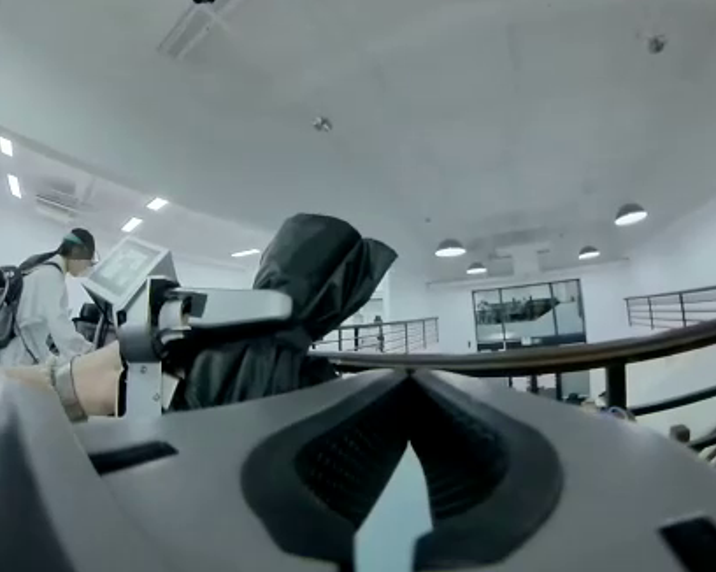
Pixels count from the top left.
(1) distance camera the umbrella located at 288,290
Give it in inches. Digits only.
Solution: 8.6
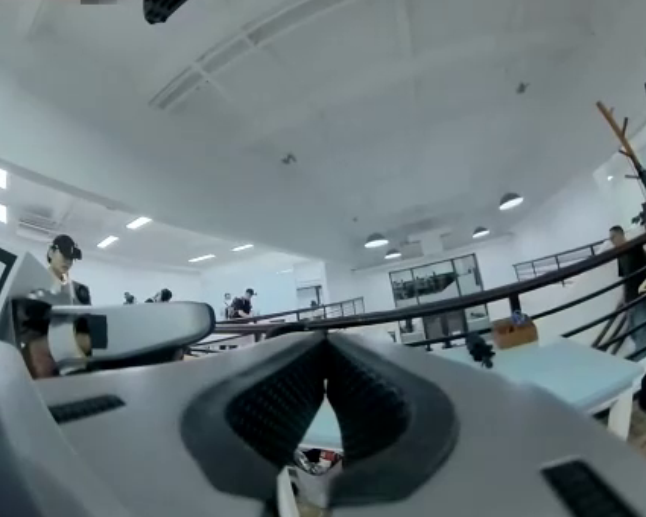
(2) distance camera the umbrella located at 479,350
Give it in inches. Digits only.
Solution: 36.0
